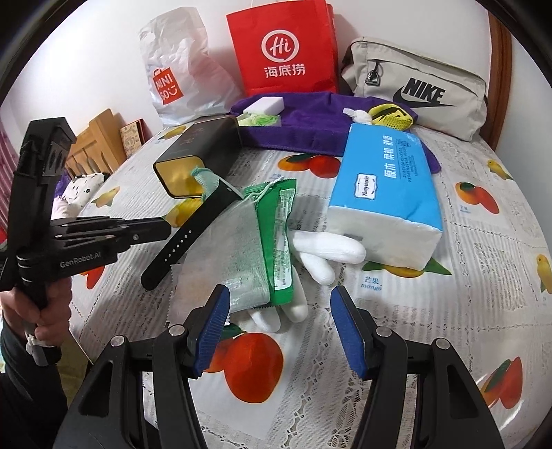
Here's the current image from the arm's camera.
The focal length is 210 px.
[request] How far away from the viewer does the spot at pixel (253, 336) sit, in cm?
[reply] Roughly 14.4 cm.
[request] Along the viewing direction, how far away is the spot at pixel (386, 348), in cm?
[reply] The spot at pixel (386, 348) sits about 6.4 cm away.
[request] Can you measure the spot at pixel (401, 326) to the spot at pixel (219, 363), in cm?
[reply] They're about 13.8 cm apart.
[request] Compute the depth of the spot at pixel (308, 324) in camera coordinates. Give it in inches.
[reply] About 5.7 in from the camera.
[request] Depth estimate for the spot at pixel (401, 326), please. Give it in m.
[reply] Looks like 0.129 m.
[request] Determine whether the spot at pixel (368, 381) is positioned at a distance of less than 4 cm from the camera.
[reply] No.
